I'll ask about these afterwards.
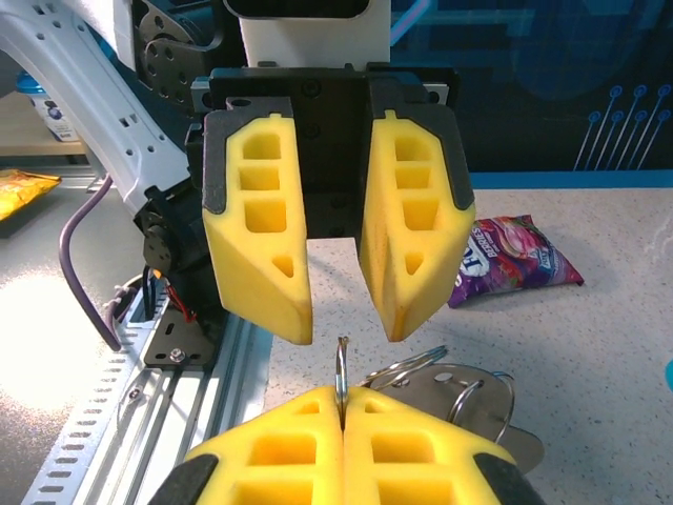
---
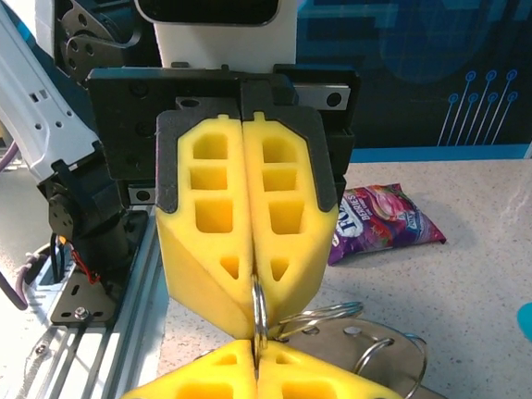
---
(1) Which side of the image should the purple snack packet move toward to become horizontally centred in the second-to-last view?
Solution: Left
